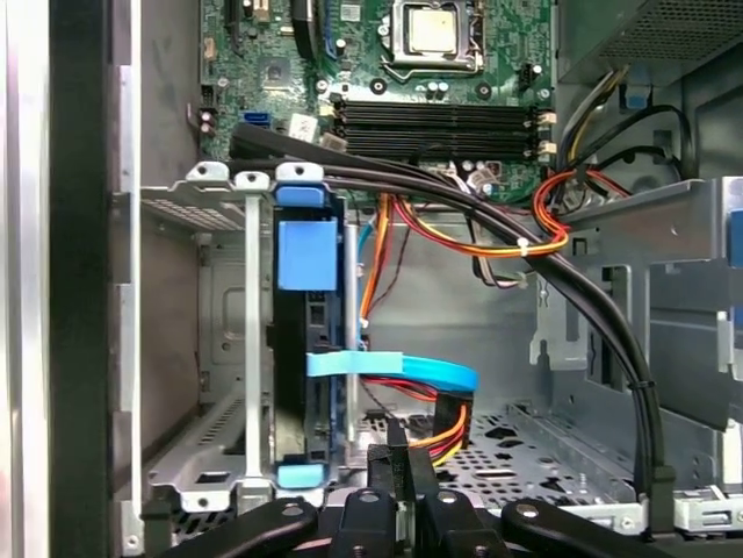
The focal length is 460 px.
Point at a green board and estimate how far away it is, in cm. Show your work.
Location: (257, 72)
Edge pixels: (201, 79), (549, 79)
Apparent size = 549 - 201 = 348 px
Physical size ≈ 24.6 cm
Depth = focal length · physical size / apparent size = 460 · 24.6 / 348 = 32.5 cm
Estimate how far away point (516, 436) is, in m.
0.286
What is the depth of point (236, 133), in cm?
25.4
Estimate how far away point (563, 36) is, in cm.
33.2
